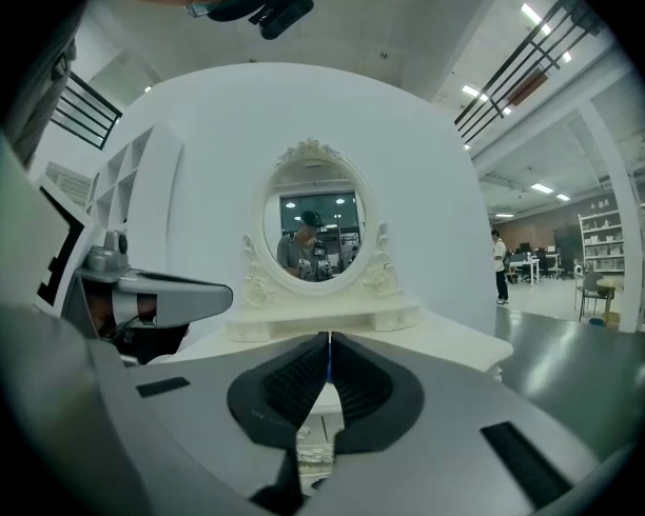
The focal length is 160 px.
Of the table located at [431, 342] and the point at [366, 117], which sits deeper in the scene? the point at [366, 117]
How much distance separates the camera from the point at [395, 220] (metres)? 0.673m
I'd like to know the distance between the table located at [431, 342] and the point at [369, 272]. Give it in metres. 0.347m
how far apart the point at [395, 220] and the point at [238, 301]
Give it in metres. 0.798m
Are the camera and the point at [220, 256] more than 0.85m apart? no
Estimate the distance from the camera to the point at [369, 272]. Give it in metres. 0.634m
